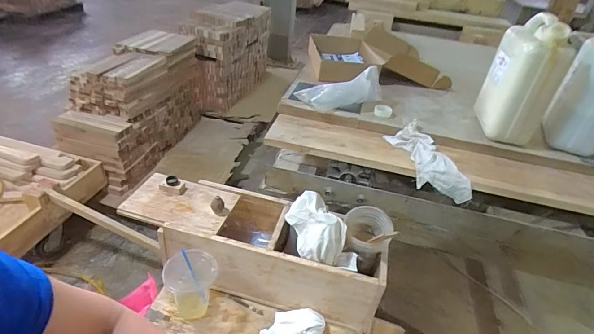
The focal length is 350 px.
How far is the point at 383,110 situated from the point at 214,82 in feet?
5.064

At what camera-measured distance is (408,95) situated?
1.093 meters

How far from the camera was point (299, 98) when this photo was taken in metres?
0.960

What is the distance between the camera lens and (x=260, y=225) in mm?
961

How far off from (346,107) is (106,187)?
1298 mm

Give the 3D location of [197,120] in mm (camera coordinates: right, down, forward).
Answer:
(-626, -291, 2173)

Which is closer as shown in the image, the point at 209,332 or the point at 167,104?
the point at 209,332

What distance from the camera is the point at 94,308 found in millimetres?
318

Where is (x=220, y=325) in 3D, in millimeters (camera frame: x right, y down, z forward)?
(-181, 371, 814)

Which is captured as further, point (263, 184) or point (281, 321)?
point (263, 184)

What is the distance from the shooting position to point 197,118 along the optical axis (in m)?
2.220

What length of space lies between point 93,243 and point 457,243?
153.4cm

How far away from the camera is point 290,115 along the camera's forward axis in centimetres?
93.4

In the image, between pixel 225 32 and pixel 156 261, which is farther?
pixel 225 32

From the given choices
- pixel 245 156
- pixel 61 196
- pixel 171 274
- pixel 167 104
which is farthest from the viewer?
pixel 245 156

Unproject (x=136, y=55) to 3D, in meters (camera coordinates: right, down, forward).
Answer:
(-0.750, -0.518, 1.617)

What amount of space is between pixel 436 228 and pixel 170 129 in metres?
1.598

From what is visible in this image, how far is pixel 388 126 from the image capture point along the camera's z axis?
3.040ft

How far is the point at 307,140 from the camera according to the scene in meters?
0.880

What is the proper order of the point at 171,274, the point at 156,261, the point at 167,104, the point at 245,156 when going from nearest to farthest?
the point at 171,274 → the point at 156,261 → the point at 167,104 → the point at 245,156

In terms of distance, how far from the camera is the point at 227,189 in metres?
0.923

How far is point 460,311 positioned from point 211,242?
1.285 metres

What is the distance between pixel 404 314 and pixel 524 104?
1163 mm
